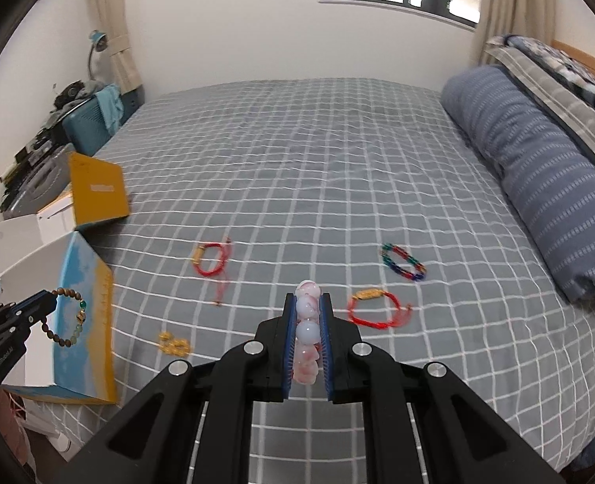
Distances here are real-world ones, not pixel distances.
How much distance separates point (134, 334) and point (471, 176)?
76.2 cm

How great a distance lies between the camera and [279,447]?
0.185 meters

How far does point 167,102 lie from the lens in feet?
2.945

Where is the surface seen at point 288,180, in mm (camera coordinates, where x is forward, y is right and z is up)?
(487, -19, 125)

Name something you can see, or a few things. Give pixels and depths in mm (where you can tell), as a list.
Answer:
- blue striped pillow (540, 174)
- grey checked bedspread (304, 162): 533 mm
- pink bead bracelet (307, 334)
- box (90, 299)
- multicoloured bracelet (402, 261)

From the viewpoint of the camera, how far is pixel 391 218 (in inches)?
15.70

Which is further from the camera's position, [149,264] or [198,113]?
[198,113]

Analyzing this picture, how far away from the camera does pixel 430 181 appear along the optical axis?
47.3 centimetres

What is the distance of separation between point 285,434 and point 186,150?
71.9 cm

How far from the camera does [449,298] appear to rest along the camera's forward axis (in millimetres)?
281

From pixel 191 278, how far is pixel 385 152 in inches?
20.38

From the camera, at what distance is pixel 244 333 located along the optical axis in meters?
0.275

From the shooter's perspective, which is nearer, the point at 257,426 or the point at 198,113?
the point at 257,426

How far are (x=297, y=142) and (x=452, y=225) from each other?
42.9cm

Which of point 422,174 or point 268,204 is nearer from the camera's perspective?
point 268,204

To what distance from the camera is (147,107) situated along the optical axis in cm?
90.6

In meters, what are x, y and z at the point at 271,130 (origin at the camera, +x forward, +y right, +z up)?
(0.657, -0.078, 0.325)

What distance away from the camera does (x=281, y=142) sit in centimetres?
60.3
